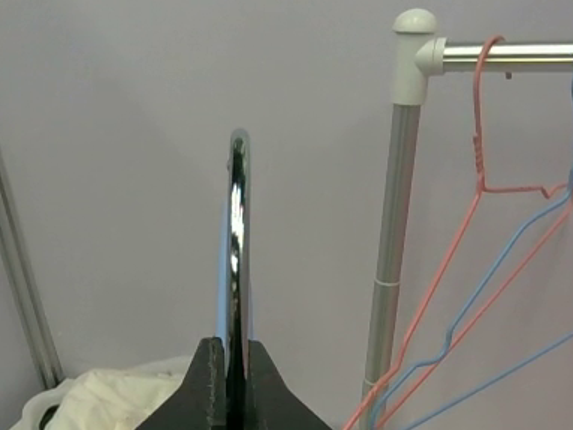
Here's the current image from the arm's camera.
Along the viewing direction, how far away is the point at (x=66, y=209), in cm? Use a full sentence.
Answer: Along the camera's viewing axis, the point at (x=66, y=209) is 86.1 centimetres out.
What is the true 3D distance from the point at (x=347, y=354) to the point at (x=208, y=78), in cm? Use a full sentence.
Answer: The real-world distance between the point at (x=347, y=354) and the point at (x=208, y=78) is approximately 39.7 centimetres.
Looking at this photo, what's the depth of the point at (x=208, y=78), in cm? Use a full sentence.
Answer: The z-distance from the camera to the point at (x=208, y=78) is 71.3 centimetres.
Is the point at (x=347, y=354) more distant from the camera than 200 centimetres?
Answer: No
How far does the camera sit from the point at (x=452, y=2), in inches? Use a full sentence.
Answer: The camera sees the point at (x=452, y=2) at a depth of 23.7 inches.
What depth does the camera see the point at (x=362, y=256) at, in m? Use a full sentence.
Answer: From the viewpoint of this photo, the point at (x=362, y=256) is 0.727 metres away.
